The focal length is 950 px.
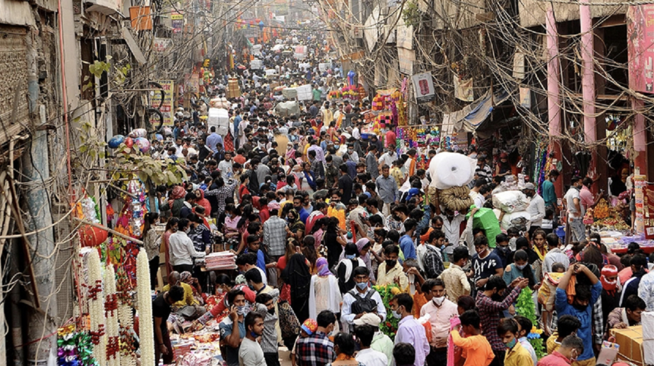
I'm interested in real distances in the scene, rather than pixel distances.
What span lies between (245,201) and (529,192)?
4127 millimetres

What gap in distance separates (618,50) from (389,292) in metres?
10.6

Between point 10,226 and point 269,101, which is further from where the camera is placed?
point 269,101

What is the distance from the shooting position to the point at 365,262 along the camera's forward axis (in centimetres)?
1076

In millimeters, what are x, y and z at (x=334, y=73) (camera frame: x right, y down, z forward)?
(454, -6381, 55094)

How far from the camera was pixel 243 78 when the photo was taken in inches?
2135

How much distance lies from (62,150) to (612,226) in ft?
30.0

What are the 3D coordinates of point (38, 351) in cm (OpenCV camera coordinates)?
(-215, 125, 705)

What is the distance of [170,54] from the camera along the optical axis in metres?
25.3

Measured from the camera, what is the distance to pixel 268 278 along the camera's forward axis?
1155 cm

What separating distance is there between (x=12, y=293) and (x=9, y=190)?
1192 mm

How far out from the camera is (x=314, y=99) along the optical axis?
139 ft

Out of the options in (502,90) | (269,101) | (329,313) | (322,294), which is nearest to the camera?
(329,313)

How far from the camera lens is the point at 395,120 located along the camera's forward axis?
90.6 ft

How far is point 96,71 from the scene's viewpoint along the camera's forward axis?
9172mm

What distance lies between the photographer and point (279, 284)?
1132 centimetres

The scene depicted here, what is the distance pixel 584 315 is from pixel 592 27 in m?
4.62

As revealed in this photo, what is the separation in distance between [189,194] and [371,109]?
2074 centimetres

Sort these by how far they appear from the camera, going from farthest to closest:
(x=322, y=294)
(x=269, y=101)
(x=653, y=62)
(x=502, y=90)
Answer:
1. (x=269, y=101)
2. (x=502, y=90)
3. (x=653, y=62)
4. (x=322, y=294)

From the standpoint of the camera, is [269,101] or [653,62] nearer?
[653,62]

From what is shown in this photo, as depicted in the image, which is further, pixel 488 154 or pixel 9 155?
pixel 488 154

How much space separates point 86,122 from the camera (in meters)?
8.88

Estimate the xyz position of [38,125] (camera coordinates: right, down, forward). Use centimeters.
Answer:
(-225, -45, 737)
